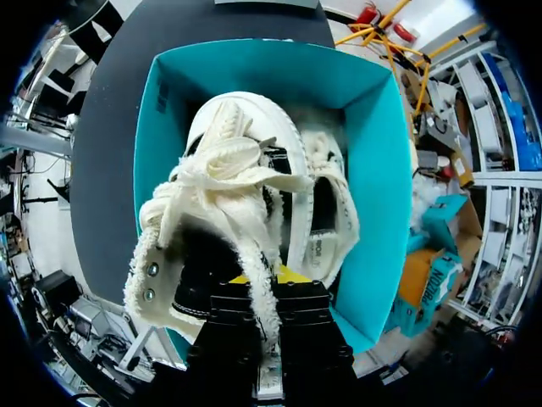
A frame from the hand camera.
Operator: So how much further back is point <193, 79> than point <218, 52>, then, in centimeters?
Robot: 3.9 centimetres
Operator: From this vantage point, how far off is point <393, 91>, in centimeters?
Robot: 15.5 centimetres
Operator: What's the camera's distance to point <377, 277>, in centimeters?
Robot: 20.2 centimetres
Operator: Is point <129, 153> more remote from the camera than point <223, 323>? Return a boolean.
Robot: True
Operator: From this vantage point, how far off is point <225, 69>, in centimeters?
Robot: 16.6 centimetres
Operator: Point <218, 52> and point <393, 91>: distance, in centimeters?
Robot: 21.1 centimetres
